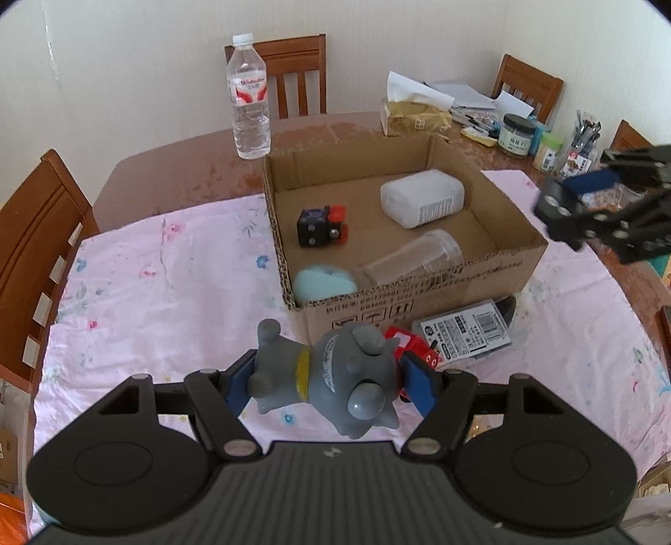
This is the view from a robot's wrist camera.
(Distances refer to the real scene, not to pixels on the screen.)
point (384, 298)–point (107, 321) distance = 30cm
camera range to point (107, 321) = 29cm
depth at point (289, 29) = 91cm
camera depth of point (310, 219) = 32cm
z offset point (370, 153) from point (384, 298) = 18cm
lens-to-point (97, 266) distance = 34cm
